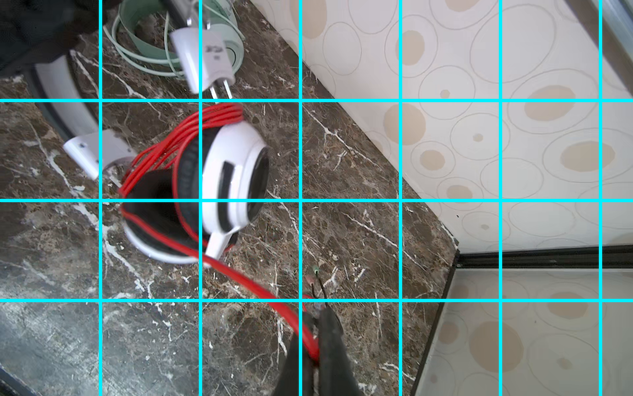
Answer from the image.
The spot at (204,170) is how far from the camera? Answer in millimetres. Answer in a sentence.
The depth is 160 millimetres.

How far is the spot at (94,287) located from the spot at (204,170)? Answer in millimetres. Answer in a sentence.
That's roughly 312 millimetres.

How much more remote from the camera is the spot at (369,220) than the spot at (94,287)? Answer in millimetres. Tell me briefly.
About 234 millimetres further away.

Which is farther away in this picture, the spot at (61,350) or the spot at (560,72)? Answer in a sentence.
I think the spot at (560,72).

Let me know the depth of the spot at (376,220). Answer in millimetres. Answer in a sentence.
I'd say 557 millimetres.

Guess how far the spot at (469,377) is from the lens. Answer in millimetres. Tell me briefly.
483 millimetres, roughly.

